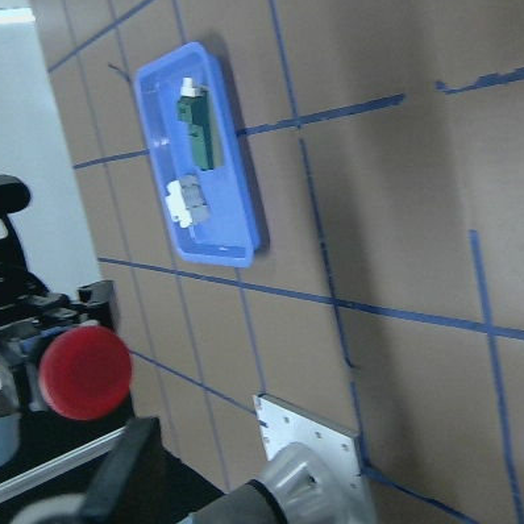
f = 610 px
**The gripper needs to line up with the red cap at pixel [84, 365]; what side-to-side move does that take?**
5.2 inches left

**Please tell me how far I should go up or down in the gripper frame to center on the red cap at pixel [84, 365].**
1.9 inches down

